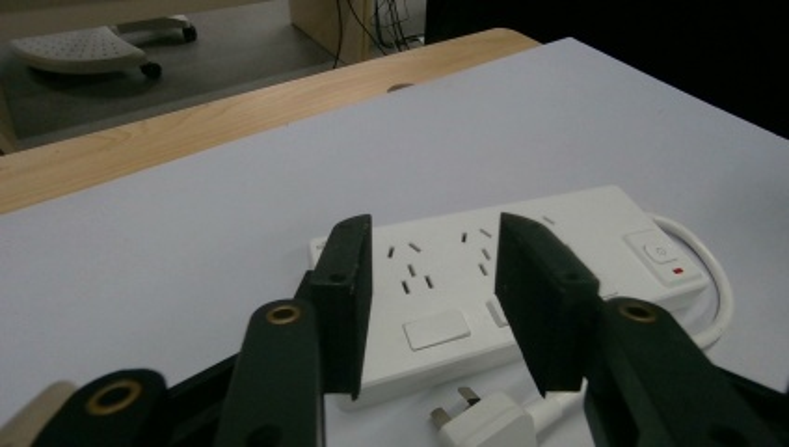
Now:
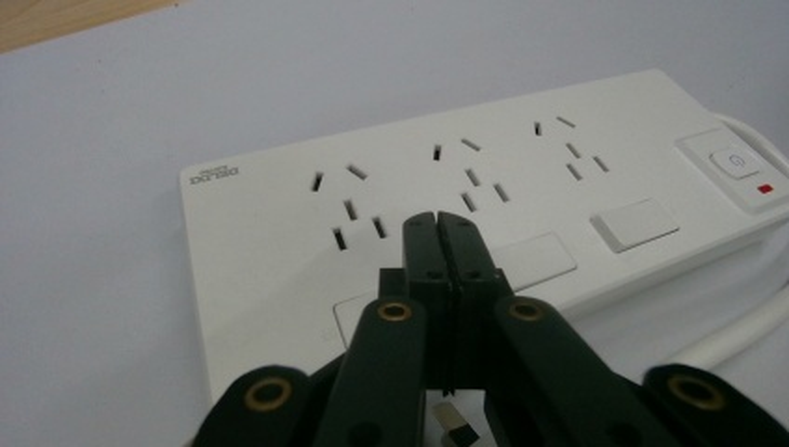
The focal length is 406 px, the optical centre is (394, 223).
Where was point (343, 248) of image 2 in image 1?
[407, 293]
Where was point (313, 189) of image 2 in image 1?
[389, 256]
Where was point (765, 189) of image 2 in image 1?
[678, 271]
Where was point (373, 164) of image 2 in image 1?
[424, 243]
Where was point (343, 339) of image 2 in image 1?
[409, 345]
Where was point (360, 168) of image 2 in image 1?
[416, 245]
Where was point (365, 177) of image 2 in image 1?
[420, 251]
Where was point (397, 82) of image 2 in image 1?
[436, 184]
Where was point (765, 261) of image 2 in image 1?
[688, 321]
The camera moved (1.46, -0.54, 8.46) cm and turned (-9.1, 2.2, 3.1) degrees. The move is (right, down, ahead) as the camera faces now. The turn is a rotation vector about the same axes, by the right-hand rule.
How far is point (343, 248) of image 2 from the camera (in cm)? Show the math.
In image 1: (407, 293)
Lens distortion: small
With the camera's turn undone = (407, 293) rotated by (9.1, -2.2, -3.1) degrees = (393, 227)
Disparity in x = 393 - 343 = 50 px
Pixels from centre = 393 - 394 = -1 px
Depth = (focal length * move right - pixels from centre * move ahead) / disparity = (406 * 1.46 - (-1) * 8.46) / 50 = (592.76 - (-8.46)) / 50 = 601.22 / 50 = 12.0 cm
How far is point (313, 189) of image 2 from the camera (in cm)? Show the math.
In image 1: (389, 256)
Lens distortion: small
With the camera's turn undone = (389, 256) rotated by (9.1, -2.2, -3.1) degrees = (373, 192)
Disparity in x = 373 - 313 = 60 px
Pixels from centre = 373 - 394 = -21 px
Depth = (focal length * move right - pixels from centre * move ahead) / disparity = (406 * 1.46 - (-21) * 8.46) / 60 = (592.76 - (-177.66)) / 60 = 770.42 / 60 = 12.8 cm
